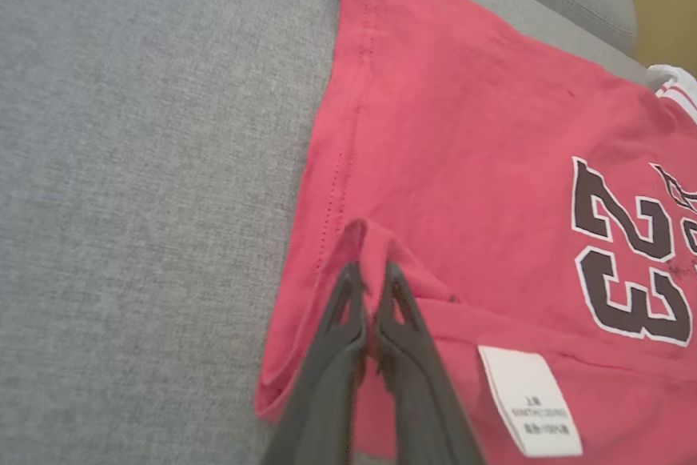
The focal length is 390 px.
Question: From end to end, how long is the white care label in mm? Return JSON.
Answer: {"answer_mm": 34}

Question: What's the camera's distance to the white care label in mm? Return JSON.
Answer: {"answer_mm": 110}

